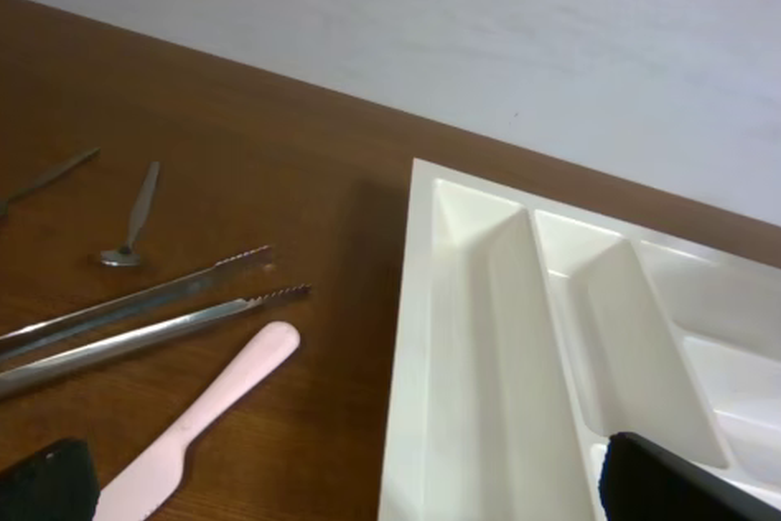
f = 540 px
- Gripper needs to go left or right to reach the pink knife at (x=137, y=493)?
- Left
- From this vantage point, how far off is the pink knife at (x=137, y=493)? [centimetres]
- 22 cm
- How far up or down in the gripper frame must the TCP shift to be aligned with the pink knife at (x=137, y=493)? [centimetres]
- Down 11 cm
